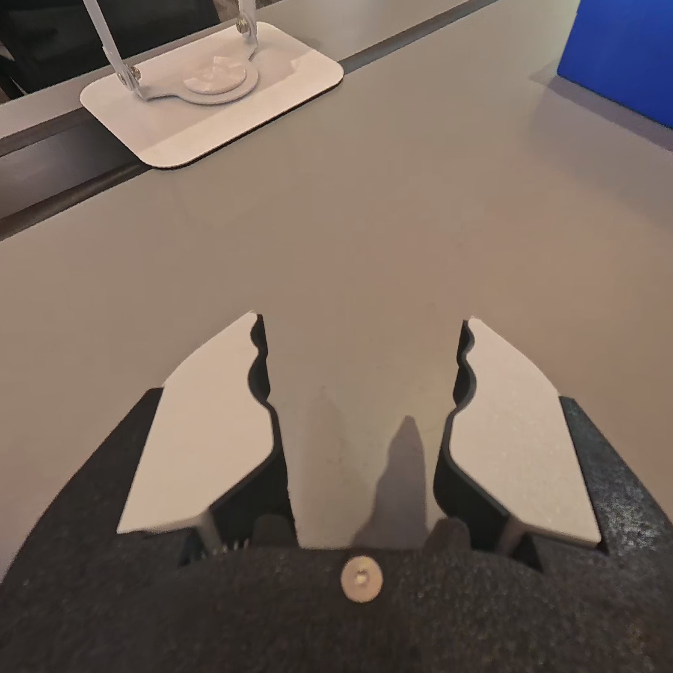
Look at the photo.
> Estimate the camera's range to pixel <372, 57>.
38.4 cm
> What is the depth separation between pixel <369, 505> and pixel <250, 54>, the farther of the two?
20.0 cm
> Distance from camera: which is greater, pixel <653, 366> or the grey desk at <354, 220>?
the grey desk at <354, 220>
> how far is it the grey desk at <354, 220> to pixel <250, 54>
25.4 cm
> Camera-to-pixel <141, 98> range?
35.5 cm
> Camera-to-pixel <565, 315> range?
22.4 cm
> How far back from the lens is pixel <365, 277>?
24.9 cm
